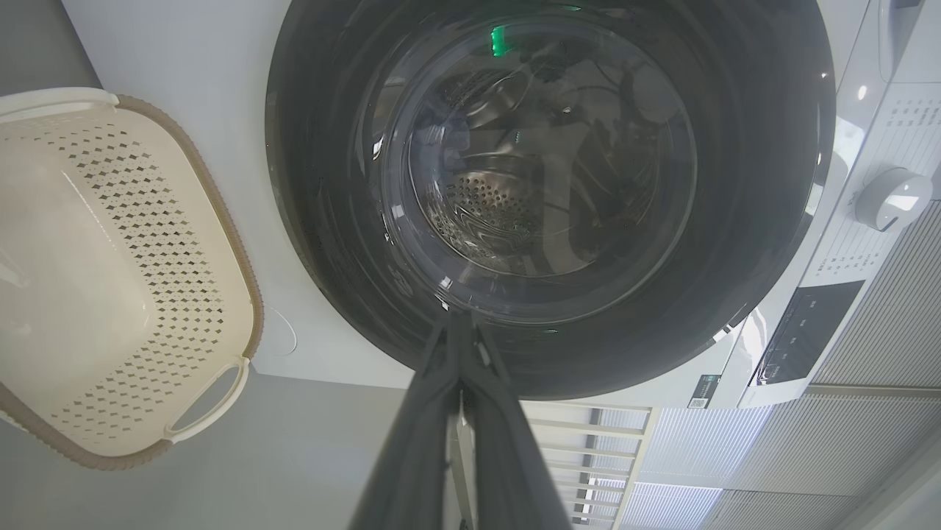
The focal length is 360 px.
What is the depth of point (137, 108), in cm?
27.6
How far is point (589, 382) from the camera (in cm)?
38.3
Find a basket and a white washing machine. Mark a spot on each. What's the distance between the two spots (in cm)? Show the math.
Basket: pixel (132, 300), depth ≈ 39.2 cm
White washing machine: pixel (181, 54), depth ≈ 30.3 cm
Offset across the image ≈ 26.1 cm
Depth offset = 39.2 - 30.3 = 8.9 cm
Total distance = √(offset across the image² + depth offset²) = √(26.1² + 8.9²) = 27.6 cm
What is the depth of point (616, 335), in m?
0.363
